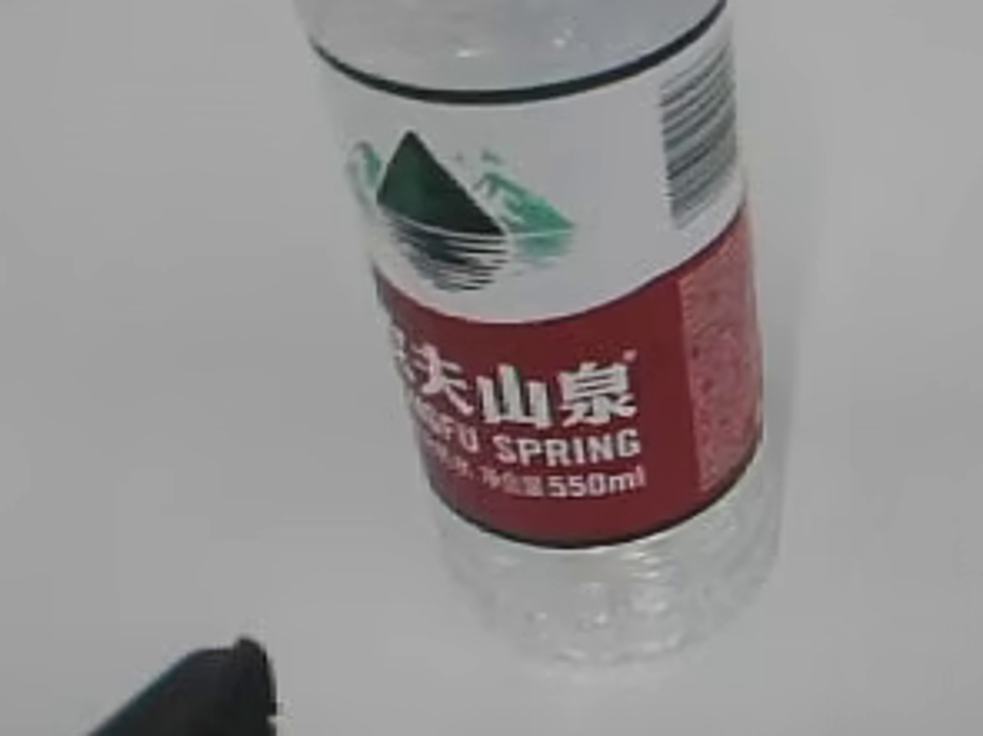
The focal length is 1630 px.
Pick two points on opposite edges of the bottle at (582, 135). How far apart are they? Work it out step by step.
Real span ≈ 5.8 cm
Endpoints: (339, 157), (734, 122)
Apparent span = √((734 − 339)² + (157 − 122)²) = 397 px
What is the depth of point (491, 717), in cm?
29.2
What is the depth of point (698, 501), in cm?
27.8
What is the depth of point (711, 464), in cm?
27.5
